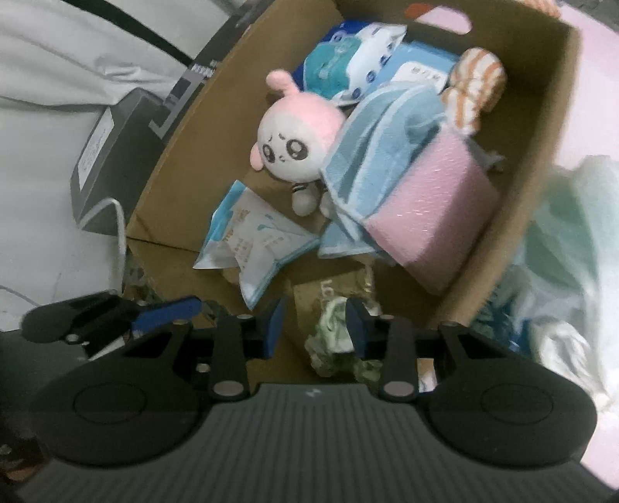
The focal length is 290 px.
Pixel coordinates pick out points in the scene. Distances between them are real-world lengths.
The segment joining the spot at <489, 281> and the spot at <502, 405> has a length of 0.10 metres.
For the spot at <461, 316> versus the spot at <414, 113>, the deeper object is the spot at <414, 113>.
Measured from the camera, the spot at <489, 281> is 0.13 metres away.
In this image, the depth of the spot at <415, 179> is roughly 0.20 metres.
